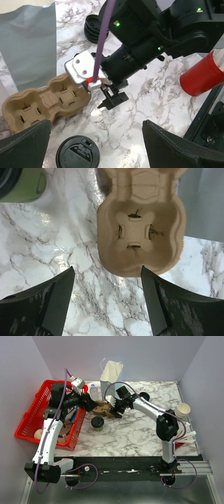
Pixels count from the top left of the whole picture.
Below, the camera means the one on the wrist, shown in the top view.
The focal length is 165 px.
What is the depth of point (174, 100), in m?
0.601
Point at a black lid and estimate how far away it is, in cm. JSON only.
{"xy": [77, 157], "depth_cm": 32.8}
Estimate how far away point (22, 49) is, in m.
0.322
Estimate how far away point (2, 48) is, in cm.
29.7
